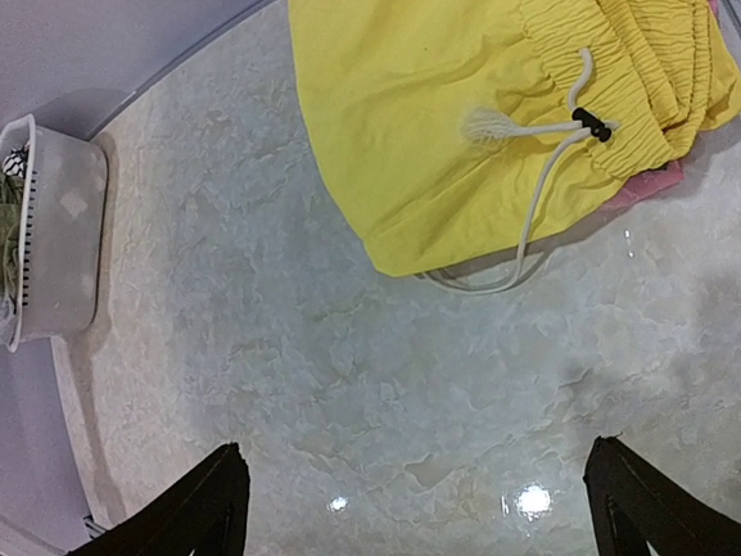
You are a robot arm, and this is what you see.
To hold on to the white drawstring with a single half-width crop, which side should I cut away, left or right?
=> Left
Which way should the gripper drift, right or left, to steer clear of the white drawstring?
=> Left
